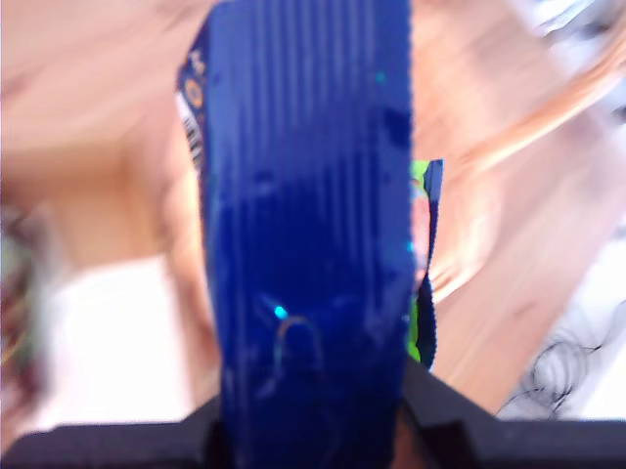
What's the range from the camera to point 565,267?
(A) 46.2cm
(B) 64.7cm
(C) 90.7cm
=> A
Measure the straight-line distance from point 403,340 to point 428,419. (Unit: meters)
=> 0.021m
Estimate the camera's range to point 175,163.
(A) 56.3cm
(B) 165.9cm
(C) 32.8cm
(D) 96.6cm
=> C
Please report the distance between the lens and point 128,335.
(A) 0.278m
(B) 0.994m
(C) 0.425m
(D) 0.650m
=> A
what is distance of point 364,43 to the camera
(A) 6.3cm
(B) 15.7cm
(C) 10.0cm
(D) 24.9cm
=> A
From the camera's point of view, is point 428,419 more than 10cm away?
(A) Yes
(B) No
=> B
